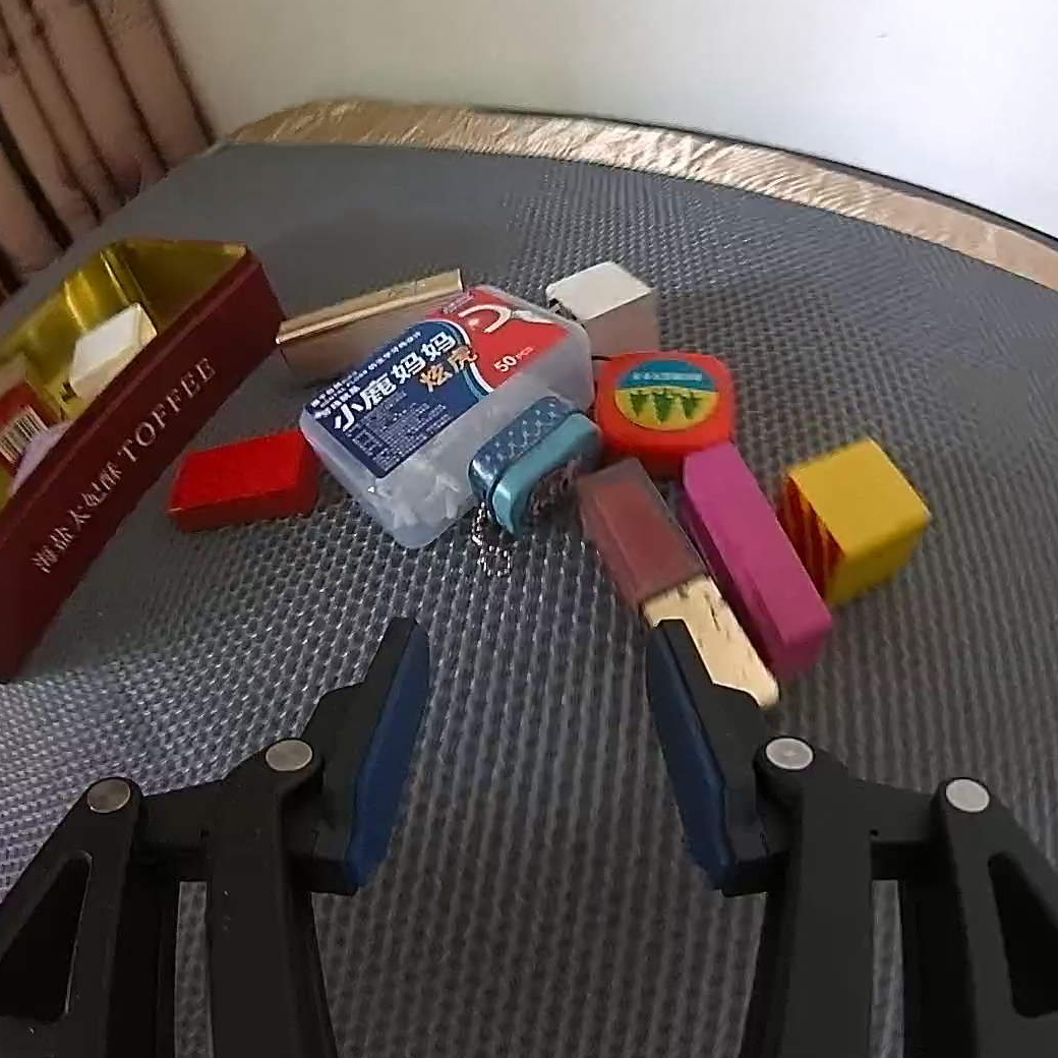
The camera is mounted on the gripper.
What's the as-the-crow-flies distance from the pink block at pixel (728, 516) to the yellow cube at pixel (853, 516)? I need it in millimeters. 31 millimeters
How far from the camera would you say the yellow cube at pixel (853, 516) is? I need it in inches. 5.4 inches
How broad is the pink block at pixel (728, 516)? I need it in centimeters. 2.0 centimeters
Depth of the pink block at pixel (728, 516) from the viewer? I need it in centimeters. 15.1 centimeters
